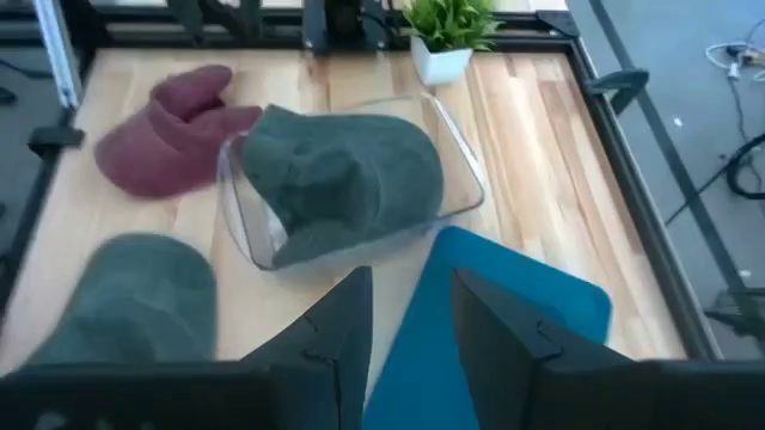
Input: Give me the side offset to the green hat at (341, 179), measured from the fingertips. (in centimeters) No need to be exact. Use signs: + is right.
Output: -5
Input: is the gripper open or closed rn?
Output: The gripper is open, with a gap between its two black fingers.
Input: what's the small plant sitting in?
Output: a white pot
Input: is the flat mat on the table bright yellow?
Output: No, it's blue.
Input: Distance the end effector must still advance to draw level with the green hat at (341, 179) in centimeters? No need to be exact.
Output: 26
